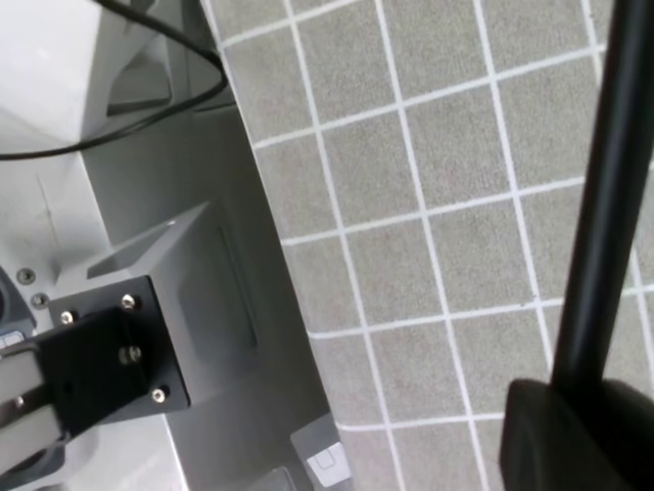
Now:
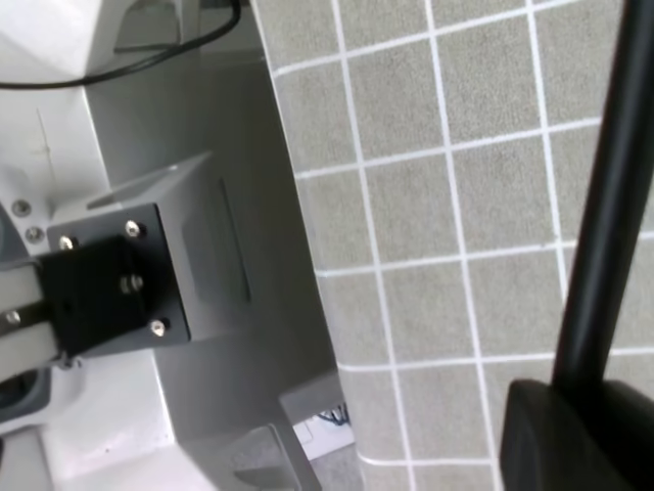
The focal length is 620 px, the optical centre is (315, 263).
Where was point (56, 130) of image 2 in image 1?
[57, 195]
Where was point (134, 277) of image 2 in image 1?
[132, 349]
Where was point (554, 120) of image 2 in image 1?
[523, 183]
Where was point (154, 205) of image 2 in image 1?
[147, 277]
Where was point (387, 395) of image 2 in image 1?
[384, 452]
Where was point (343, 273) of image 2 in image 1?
[333, 335]
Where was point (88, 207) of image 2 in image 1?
[88, 274]
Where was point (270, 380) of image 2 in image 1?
[281, 420]
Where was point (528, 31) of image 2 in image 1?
[492, 99]
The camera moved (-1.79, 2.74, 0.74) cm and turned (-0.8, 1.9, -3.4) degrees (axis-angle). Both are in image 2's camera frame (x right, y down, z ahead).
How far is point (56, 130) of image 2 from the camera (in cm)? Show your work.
In image 1: (57, 195)
Lens distortion: small
Corrected for the turn = (57, 195) rotated by (0.8, -1.9, 3.4) degrees = (37, 169)
Disparity in y = 169 − 130 = 39 px
Pixels from centre = 169 − 263 = -94 px
Depth = (focal length × move down − pixels from centre × move ahead) ÷ disparity = (620 × 2.74 − (-94) × 0.74) ÷ 39 = (1698.8 − (-69.56)) ÷ 39 = 1768.36 ÷ 39 = 45.3 cm
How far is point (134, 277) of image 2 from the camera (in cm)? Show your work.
In image 1: (132, 349)
Lens distortion: small
Corrected for the turn = (132, 349) rotated by (0.8, -1.9, 3.4) degrees = (105, 329)
Disparity in y = 329 − 277 = 52 px
Pixels from centre = 329 − 263 = 66 px
Depth = (focal length × move down − pixels from centre × move ahead) ÷ disparity = (620 × 2.74 − 66 × 0.74) ÷ 52 = (1698.8 − 48.84) ÷ 52 = 1649.96 ÷ 52 = 31.7 cm
